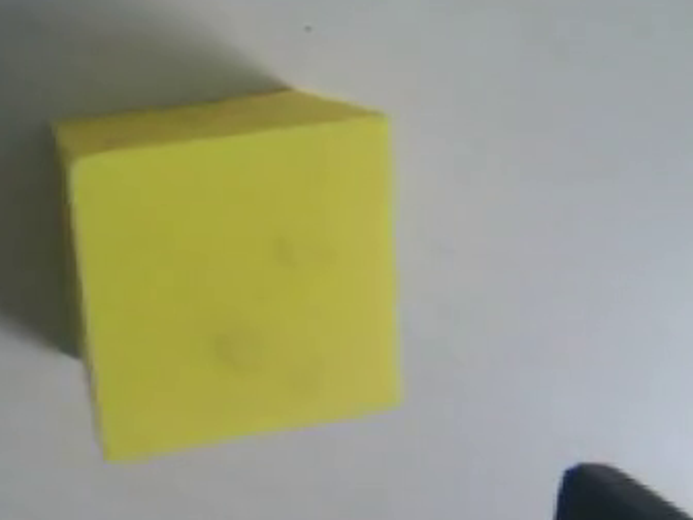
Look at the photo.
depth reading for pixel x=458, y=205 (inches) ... 11
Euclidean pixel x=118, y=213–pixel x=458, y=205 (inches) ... 4
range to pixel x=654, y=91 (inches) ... 11
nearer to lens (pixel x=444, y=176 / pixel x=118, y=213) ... pixel x=118, y=213
